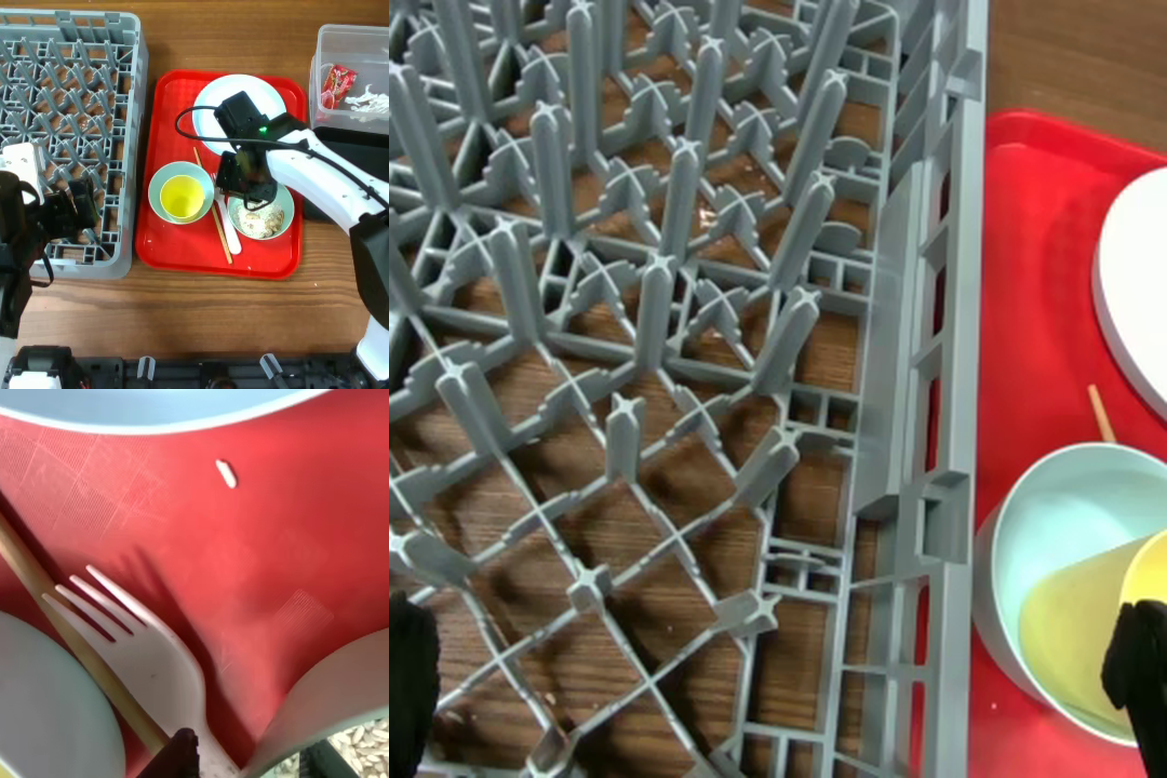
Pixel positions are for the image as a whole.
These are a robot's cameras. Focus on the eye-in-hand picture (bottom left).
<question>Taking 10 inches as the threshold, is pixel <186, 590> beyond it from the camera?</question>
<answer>no</answer>
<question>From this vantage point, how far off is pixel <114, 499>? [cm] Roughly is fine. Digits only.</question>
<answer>11</answer>
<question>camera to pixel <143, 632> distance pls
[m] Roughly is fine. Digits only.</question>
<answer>0.12</answer>
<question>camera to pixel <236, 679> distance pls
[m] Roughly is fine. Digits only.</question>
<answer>0.12</answer>
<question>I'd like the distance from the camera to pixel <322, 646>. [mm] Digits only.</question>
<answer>111</answer>
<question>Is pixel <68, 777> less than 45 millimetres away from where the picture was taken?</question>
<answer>no</answer>
